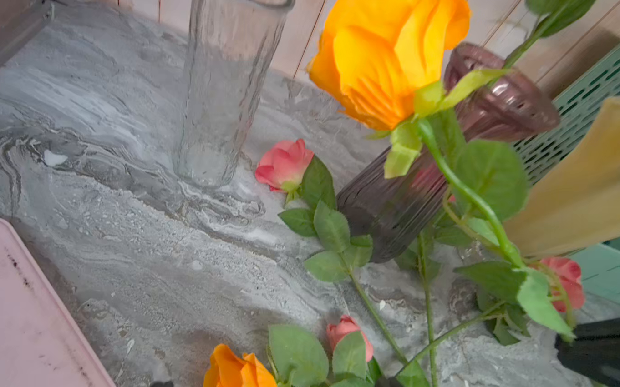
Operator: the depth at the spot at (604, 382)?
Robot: about 6.5 inches
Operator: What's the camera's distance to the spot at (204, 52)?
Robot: about 9.4 inches
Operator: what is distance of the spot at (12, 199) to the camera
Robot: about 9.7 inches
